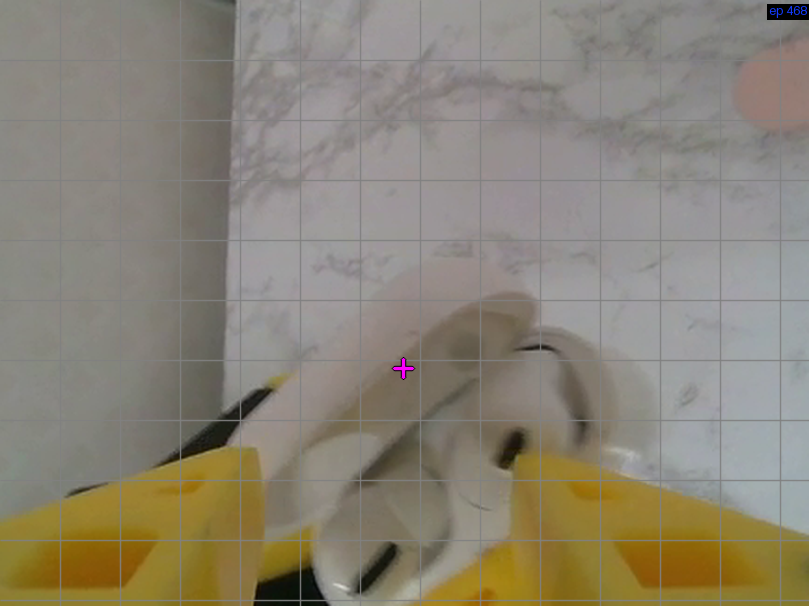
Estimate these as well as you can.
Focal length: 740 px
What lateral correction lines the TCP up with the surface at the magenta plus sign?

0.2 centimeters right

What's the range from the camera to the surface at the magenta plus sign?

Approx. 9.8 centimeters

